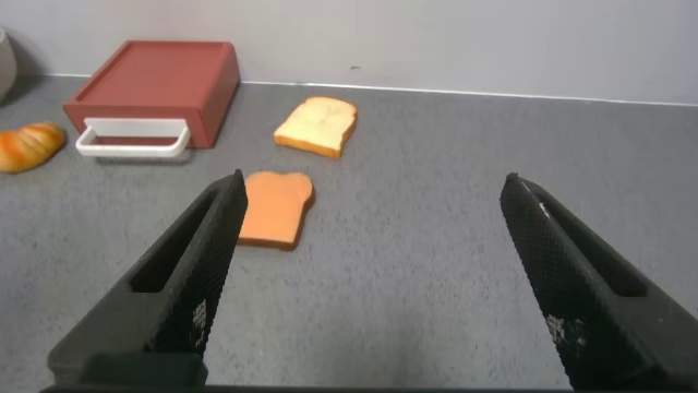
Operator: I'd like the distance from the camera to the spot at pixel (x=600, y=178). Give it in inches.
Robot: Depth: 19.1 inches.
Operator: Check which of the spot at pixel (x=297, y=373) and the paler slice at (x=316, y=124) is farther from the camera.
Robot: The more distant is the paler slice at (x=316, y=124).
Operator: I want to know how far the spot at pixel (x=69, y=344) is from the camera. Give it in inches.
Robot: 2.6 inches, roughly.
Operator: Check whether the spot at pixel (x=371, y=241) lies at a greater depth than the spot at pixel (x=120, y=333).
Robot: yes
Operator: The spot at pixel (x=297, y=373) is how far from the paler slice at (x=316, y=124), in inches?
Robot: I'd say 12.8 inches.
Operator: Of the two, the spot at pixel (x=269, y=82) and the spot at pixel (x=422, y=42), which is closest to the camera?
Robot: I'd say the spot at pixel (x=422, y=42).
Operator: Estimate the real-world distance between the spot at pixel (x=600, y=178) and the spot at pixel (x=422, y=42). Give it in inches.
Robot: 12.4 inches or so.
